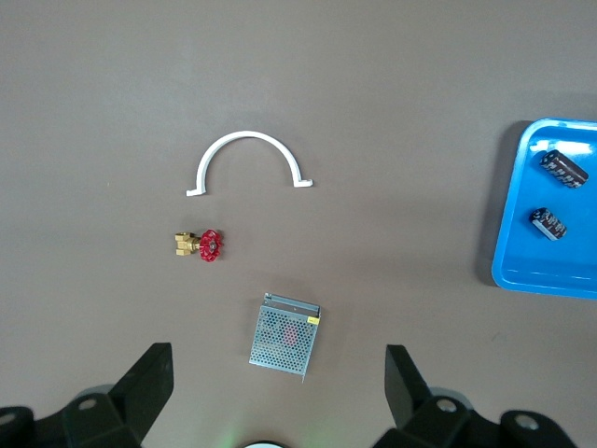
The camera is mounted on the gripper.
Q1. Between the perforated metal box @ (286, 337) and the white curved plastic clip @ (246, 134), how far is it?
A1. 13.1 inches

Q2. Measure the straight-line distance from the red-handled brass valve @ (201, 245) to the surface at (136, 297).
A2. 7.0 inches

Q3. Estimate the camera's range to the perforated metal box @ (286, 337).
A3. 23.7 inches

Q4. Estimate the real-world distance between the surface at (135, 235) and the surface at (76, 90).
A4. 9.7 inches

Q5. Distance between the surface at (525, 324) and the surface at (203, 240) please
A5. 21.8 inches

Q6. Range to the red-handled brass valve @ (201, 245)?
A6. 22.3 inches

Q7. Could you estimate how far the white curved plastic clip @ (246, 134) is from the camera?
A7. 21.7 inches

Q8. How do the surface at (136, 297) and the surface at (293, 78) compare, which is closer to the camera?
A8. the surface at (293, 78)

